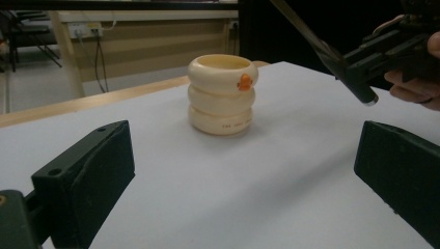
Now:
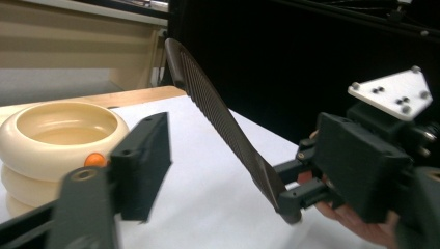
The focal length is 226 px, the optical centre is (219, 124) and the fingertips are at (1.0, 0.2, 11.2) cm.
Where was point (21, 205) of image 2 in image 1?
[198, 114]
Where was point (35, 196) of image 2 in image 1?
[210, 105]
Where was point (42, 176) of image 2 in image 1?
[215, 88]
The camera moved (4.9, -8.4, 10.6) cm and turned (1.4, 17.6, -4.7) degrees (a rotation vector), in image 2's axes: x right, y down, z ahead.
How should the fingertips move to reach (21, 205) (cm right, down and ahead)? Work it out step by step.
Same point in image 1: (198, 114)
Lens distortion: small
Corrected for the turn = (198, 114) rotated by (-1.4, -17.6, 4.7) degrees = (124, 114)
Parallax in x = 124 - 21 = 103 px
Pixels from centre = 124 - 219 = -95 px
Depth = (focal length * move right - pixels from centre * move ahead) / parallax = (226 * 4.9 - (-95) * 10.6) / 103 = (1107.4 - (-1007)) / 103 = 2114.4 / 103 = 20.5 cm
Right of the camera: about -18.2 cm
Down from the camera: about 7.5 cm
Offset = (right, down, depth) - fingertips = (-18.2, 7.5, 20.5) - (1.0, 0.2, 11.2) = (-19.2, 7.3, 9.3) cm
Is that point where the fingertips would close? no
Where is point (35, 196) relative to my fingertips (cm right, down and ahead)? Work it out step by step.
Same point in image 1: (210, 105)
Lens distortion: small
Corrected for the turn = (210, 105) rotated by (-1.4, -17.6, 4.7) degrees = (139, 106)
Parallax in x = 139 - 35 = 104 px
Pixels from centre = 139 - 219 = -80 px
Depth = (focal length * move right - pixels from centre * move ahead) / parallax = (226 * 4.9 - (-80) * 10.6) / 104 = (1107.4 - (-848)) / 104 = 1955.4 / 104 = 18.8 cm
Right of the camera: about -15.5 cm
Down from the camera: about 6.1 cm
Offset = (right, down, depth) - fingertips = (-15.5, 6.1, 18.8) - (1.0, 0.2, 11.2) = (-16.5, 5.9, 7.6) cm
Is that point where the fingertips would close? no
